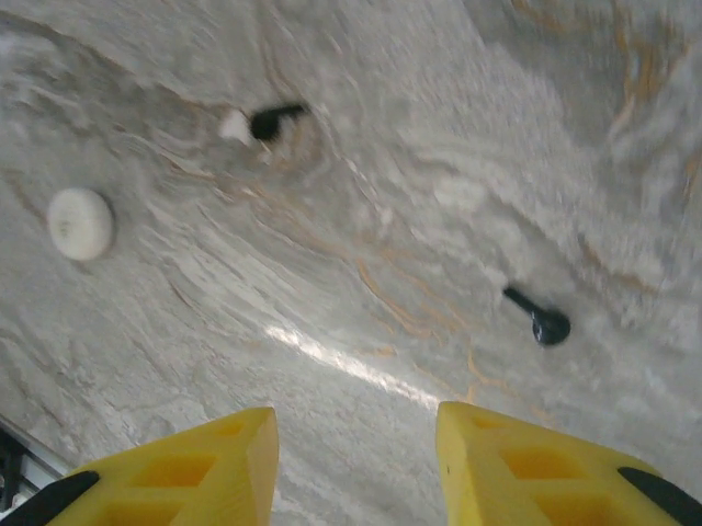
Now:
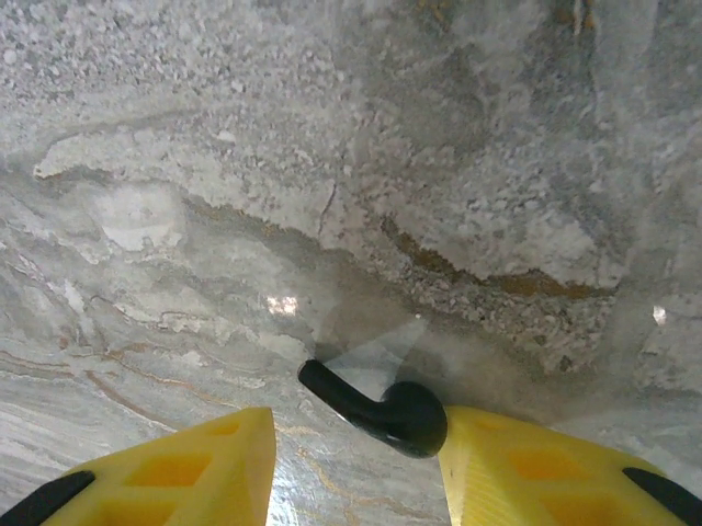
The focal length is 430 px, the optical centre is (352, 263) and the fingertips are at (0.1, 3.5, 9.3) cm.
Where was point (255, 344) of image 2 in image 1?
[480, 271]
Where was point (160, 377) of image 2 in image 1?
[406, 273]
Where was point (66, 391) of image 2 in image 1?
[330, 266]
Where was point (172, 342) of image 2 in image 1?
[430, 257]
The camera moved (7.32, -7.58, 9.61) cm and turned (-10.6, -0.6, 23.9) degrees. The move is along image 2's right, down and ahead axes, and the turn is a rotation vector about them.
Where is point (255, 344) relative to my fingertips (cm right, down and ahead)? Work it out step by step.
Match in image 1: (480, 271)
Lens distortion: small
Corrected for the turn = (480, 271) rotated by (10.6, 0.6, -23.9) degrees = (463, 138)
Parallax in x = 463 - 255 = 208 px
Pixels from centre = 463 - 352 = 111 px
Depth = (focal length * move right - pixels from centre * move ahead) / parallax = (430 * 7.32 - 111 * 9.61) / 208 = (3147.6 - 1066.71) / 208 = 2080.89 / 208 = 10.0 cm
Right of the camera = (x - centre x) * depth / focal length = (255 - 352) * 10.0 / 430 = -2.3 cm
Down from the camera = (y - centre y) * depth / focal length = (344 - 263) * 10.0 / 430 = 1.9 cm
Offset = (right, down, depth) - fingertips = (-2.3, 1.9, 10.0) - (0.1, 3.5, 9.3) = (-2.4, -1.6, 0.7) cm
Would closing now pinch that exact spot? maybe
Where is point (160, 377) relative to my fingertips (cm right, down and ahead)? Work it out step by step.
Match in image 1: (406, 273)
Lens distortion: small
Corrected for the turn = (406, 273) rotated by (10.6, 0.6, -23.9) degrees = (394, 171)
Parallax in x = 394 - 160 = 234 px
Pixels from centre = 394 - 352 = 42 px
Depth = (focal length * move right - pixels from centre * move ahead) / parallax = (430 * 7.32 - 42 * 9.61) / 234 = (3147.6 - 403.62) / 234 = 2743.98 / 234 = 11.7 cm
Right of the camera = (x - centre x) * depth / focal length = (160 - 352) * 11.7 / 430 = -5.2 cm
Down from the camera = (y - centre y) * depth / focal length = (377 - 263) * 11.7 / 430 = 3.1 cm
Offset = (right, down, depth) - fingertips = (-5.2, 3.1, 11.7) - (0.1, 3.5, 9.3) = (-5.3, -0.4, 2.4) cm
Would closing now pinch that exact spot? no
